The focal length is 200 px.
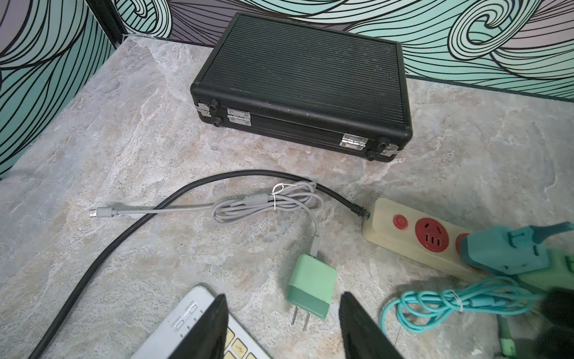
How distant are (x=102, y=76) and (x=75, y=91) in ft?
0.20

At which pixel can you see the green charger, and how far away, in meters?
(312, 285), 0.201 meters

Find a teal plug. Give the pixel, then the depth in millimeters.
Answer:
[502, 249], 184 millimeters

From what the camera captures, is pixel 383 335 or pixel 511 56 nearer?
pixel 383 335

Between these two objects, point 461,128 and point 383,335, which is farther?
point 461,128

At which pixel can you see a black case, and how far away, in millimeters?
(299, 81), 293 millimeters

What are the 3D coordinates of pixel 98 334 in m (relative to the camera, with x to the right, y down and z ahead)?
(-0.184, 0.141, 0.193)

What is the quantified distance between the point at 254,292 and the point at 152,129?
27.3 cm

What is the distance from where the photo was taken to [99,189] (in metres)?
0.26

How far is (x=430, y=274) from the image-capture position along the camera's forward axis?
0.800 feet

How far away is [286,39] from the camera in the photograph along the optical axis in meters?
0.34

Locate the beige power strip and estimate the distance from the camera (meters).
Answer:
(385, 224), 0.238 meters

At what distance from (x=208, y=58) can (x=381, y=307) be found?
1.257 feet

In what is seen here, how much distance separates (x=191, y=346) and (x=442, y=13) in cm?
55.1

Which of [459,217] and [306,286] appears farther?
[459,217]

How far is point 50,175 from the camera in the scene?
0.881 ft

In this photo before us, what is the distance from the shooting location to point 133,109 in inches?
13.15

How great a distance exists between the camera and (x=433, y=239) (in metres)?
0.23

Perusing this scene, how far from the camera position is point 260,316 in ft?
0.69

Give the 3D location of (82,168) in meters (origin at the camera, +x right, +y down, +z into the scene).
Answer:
(-0.280, -0.014, 0.276)

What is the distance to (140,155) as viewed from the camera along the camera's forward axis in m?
0.29

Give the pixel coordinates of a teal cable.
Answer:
[438, 302]
